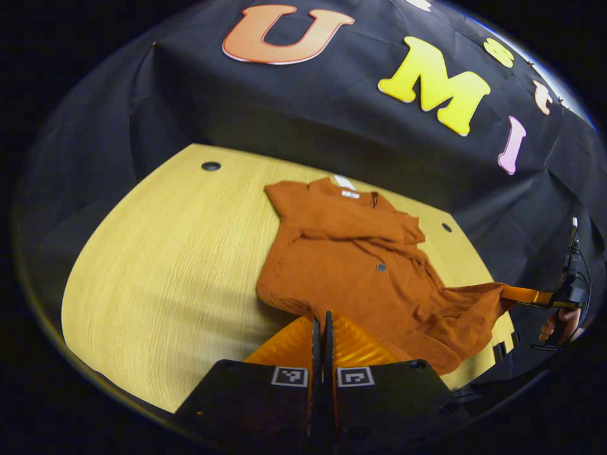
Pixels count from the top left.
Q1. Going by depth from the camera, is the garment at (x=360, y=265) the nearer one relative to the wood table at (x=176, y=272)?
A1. no

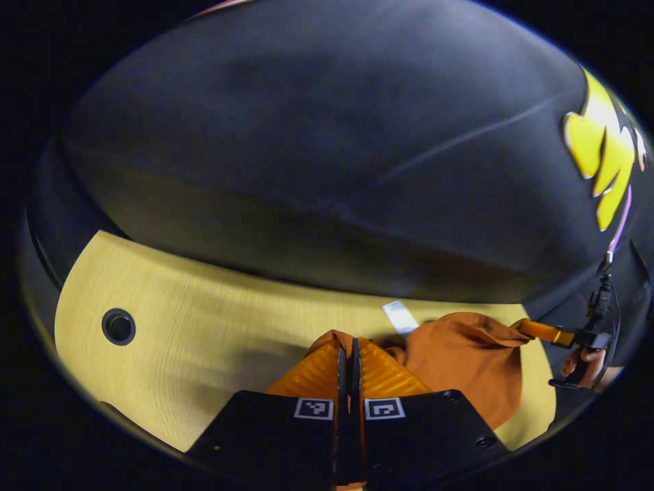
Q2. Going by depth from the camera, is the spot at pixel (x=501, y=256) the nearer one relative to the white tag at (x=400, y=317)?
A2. yes

